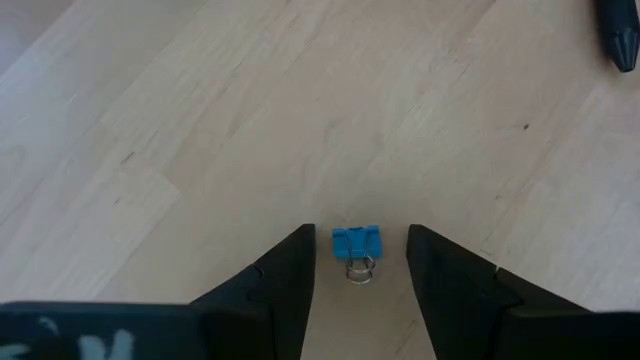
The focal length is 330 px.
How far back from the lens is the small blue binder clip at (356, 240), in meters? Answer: 0.10 m
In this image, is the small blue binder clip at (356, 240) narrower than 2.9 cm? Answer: yep
